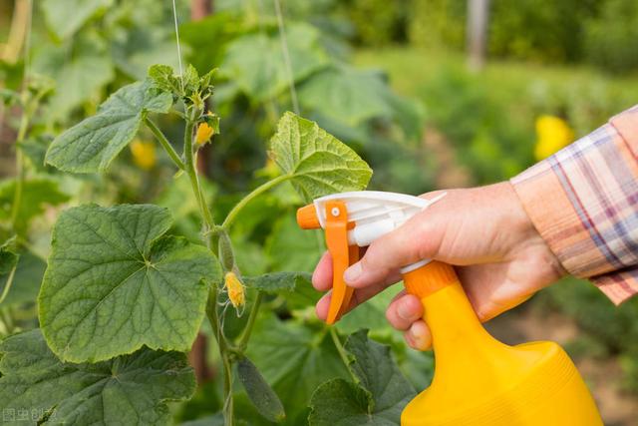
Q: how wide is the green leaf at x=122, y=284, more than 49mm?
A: yes
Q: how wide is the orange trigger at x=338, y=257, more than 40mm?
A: no
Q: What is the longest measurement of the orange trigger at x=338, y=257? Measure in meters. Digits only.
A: 0.075
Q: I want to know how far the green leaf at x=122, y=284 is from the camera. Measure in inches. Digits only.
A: 30.5
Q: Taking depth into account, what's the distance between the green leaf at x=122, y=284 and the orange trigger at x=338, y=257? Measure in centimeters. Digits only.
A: 13.7
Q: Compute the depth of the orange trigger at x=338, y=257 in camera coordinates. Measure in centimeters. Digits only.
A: 79.5
